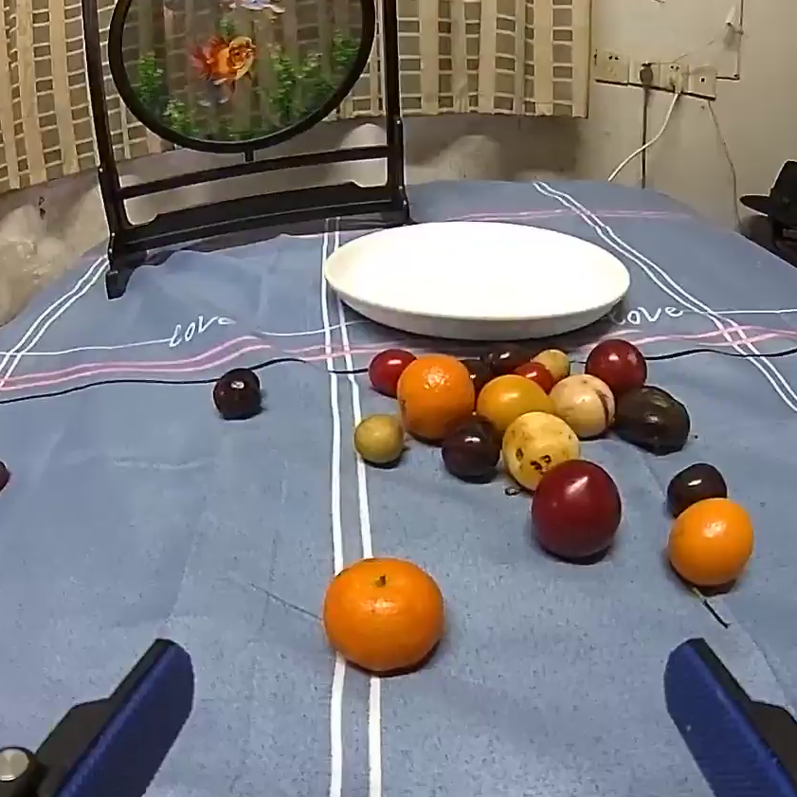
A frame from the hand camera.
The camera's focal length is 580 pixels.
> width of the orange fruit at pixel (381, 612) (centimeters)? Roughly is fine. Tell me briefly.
The orange fruit at pixel (381, 612): about 4cm.
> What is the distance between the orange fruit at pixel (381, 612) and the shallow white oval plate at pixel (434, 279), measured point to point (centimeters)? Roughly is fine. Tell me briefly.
Approximately 38cm.
